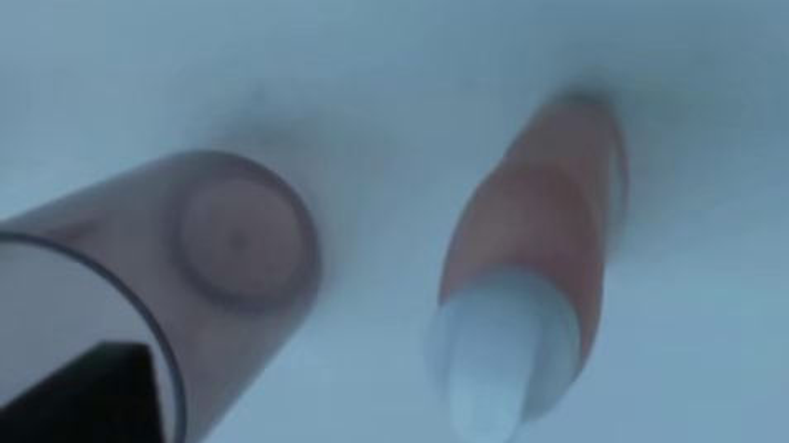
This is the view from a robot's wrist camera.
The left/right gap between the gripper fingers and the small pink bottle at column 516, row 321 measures 7 mm to the left.
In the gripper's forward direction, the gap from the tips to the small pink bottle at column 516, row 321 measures 40 mm.
